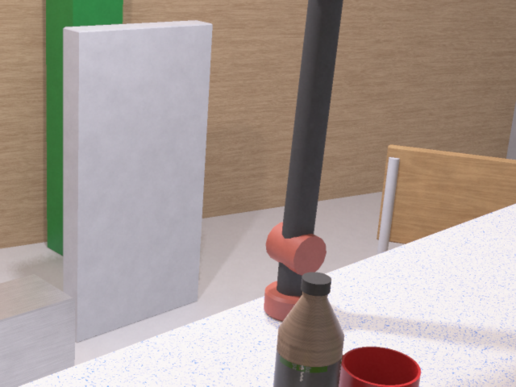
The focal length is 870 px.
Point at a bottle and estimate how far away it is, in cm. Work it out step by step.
Location: (310, 339)
Edges: (278, 327), (344, 333)
Size in the image = √((344 − 278)² + (333 − 327)²) = 66 px
Actual size ≈ 6.7 cm
Distance from the camera = focal length × actual size ÷ size in the image = 870 × 6.7 ÷ 66 = 88.3 cm
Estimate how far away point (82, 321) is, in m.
2.885
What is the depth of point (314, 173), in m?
1.171
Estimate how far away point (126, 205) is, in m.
2.885
